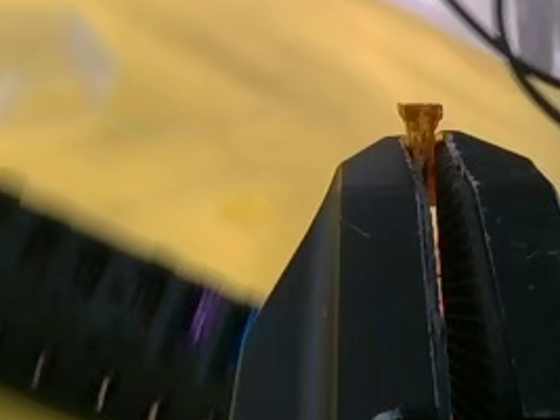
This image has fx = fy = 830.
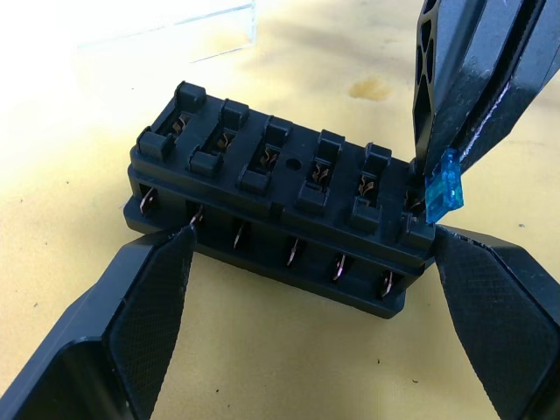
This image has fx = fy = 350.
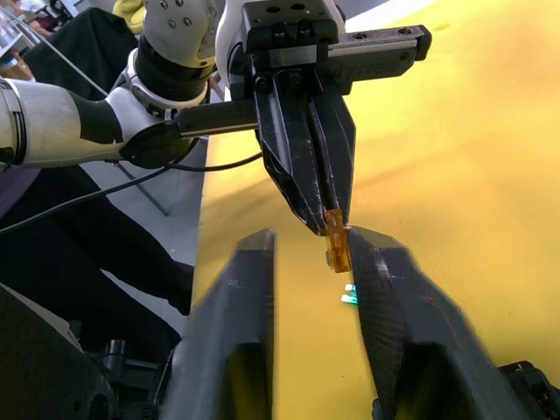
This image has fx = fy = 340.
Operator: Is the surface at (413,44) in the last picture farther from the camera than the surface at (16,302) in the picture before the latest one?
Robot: yes
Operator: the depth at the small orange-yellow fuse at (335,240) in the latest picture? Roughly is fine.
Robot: 10 cm
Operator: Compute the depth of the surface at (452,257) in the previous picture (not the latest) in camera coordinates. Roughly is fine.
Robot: 9 cm
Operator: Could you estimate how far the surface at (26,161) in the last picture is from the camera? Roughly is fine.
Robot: 27 cm
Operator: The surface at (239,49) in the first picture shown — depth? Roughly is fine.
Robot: 38 cm
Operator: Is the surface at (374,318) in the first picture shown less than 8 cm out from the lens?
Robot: yes
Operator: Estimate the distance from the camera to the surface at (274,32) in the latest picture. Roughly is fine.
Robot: 14 cm
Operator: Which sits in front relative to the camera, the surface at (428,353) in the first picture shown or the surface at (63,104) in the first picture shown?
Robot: the surface at (428,353) in the first picture shown
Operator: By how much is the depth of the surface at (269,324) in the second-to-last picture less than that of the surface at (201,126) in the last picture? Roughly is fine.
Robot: 6 cm
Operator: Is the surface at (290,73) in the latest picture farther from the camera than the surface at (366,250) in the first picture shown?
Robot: yes
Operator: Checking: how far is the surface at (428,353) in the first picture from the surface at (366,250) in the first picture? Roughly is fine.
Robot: 1 cm
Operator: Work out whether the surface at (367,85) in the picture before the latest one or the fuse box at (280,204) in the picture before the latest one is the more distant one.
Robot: the surface at (367,85) in the picture before the latest one
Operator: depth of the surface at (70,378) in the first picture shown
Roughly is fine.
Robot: 22 cm
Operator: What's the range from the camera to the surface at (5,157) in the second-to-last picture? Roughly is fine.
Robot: 13 cm
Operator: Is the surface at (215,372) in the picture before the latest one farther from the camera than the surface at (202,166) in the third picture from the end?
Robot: no
